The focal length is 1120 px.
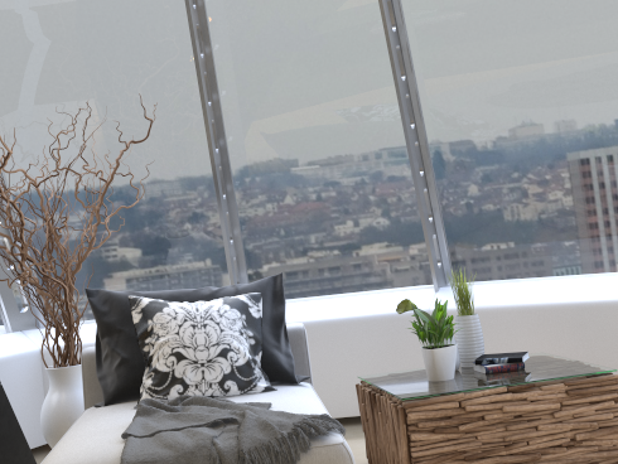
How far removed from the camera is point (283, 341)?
553 cm

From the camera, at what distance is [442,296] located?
6.74 metres

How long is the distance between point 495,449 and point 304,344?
4.32 ft

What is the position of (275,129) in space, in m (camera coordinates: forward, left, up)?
(6.91, 0.21, 0.64)

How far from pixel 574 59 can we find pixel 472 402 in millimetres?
2256

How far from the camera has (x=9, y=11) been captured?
6784 millimetres

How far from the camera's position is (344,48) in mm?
6725

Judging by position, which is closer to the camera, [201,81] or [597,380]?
[597,380]

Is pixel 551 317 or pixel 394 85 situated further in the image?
pixel 394 85

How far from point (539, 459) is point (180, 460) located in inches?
67.2

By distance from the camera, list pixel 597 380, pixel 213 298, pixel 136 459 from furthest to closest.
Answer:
pixel 213 298 → pixel 597 380 → pixel 136 459

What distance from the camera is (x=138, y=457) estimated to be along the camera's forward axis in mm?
3907

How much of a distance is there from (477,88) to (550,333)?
1.46 m

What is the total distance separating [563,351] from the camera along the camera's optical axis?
611 cm

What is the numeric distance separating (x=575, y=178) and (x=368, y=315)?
143 cm

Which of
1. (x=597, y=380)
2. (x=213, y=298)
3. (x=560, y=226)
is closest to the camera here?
(x=597, y=380)

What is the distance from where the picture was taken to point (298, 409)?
4.61m

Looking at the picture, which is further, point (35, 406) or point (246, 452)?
point (35, 406)

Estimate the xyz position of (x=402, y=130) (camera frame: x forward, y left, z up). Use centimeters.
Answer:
(685, -57, 62)

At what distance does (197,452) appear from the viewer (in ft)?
12.8

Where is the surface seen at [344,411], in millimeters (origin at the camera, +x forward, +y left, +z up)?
(6672, -208, -1052)

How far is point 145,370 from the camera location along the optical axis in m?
5.19

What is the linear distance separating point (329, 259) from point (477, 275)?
36.4 inches
